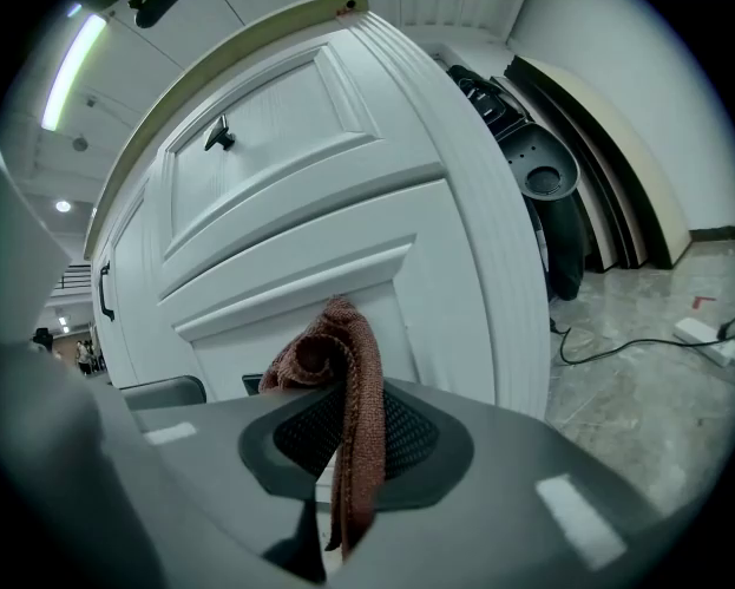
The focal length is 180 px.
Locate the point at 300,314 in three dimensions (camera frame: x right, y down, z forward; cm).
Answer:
(-4.5, 1.4, 11.4)

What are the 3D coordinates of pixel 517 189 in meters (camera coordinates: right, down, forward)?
(0.102, -0.070, 0.088)

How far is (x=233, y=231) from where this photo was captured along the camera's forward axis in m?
0.108

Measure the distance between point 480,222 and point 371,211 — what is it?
0.067 metres

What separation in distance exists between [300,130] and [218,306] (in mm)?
149

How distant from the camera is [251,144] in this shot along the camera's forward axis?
107 millimetres

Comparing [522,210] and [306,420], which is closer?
[306,420]

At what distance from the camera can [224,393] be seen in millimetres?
131

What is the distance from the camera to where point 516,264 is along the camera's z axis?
94 millimetres

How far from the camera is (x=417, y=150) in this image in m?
0.090

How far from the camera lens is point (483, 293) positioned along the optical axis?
0.098m

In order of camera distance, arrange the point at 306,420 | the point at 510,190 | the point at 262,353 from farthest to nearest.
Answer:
1. the point at 262,353
2. the point at 510,190
3. the point at 306,420

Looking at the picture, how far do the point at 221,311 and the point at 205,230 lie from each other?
6.8 cm

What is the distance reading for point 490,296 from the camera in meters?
0.098

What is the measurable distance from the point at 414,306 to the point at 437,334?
23mm

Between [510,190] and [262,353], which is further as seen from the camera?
[262,353]

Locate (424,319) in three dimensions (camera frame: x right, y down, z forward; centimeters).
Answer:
(3.4, 1.5, 10.4)

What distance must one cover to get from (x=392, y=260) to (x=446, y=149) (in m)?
0.083

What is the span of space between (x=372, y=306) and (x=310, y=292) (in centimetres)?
3.9

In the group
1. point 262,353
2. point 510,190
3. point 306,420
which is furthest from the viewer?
point 262,353

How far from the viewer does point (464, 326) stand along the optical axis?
101 mm

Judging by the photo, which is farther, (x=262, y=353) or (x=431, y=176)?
(x=262, y=353)

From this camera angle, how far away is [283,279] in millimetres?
107
